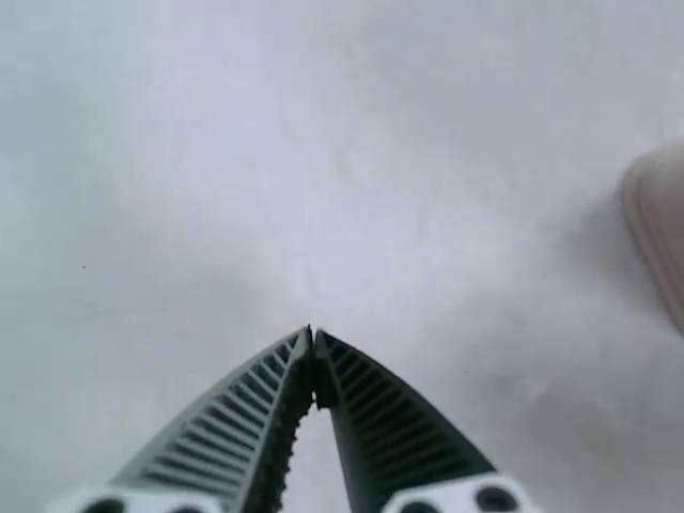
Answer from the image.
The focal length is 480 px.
(1) depth check: the spot at pixel x=43, y=130 vs the spot at pixel x=282, y=394, which is farther
A. the spot at pixel x=282, y=394 B. the spot at pixel x=43, y=130
Solution: B
(2) I need the actual distance from the spot at pixel x=677, y=75 to the white table at x=215, y=160, not the on-screen one.
A. 15 centimeters B. 22 centimeters
Solution: A
(3) the depth at the white table at x=215, y=160?
A. 16 centimeters B. 8 centimeters C. 4 centimeters D. 2 centimeters
Solution: A
